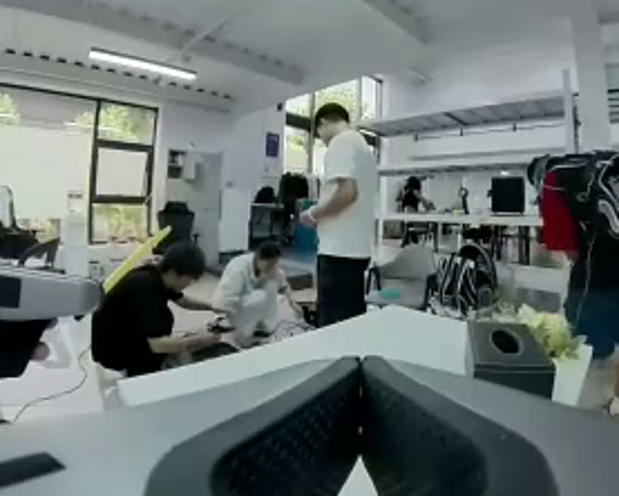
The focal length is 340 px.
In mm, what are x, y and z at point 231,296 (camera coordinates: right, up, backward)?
(-580, -358, -2521)

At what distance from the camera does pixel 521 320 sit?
0.67m

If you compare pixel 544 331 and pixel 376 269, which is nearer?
pixel 544 331

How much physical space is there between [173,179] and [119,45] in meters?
1.98

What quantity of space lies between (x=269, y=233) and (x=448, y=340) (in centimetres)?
550.2

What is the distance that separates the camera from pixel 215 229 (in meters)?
5.33

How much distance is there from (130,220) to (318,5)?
13.968 feet

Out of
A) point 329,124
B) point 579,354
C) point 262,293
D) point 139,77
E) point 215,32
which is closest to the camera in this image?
point 579,354

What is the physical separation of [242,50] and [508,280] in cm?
374.0

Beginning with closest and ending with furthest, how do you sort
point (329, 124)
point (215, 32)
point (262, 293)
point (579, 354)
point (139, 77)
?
1. point (579, 354)
2. point (329, 124)
3. point (262, 293)
4. point (215, 32)
5. point (139, 77)

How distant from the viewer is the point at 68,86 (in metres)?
4.19

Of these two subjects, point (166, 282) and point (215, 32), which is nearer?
point (166, 282)

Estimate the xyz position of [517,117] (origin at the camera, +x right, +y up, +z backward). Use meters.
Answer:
(1.646, 1.027, -2.228)

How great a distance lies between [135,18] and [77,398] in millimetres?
3350

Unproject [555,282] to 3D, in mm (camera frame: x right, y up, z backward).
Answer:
(1609, -274, -1882)

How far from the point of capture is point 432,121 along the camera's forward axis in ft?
8.68

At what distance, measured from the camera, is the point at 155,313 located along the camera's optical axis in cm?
180.6

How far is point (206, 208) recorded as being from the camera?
5188mm

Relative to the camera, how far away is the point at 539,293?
6.041 ft

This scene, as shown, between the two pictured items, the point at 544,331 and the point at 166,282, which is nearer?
the point at 544,331

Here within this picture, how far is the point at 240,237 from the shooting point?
562.5 centimetres

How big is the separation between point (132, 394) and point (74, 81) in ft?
17.79

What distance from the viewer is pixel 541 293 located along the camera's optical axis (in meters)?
1.84
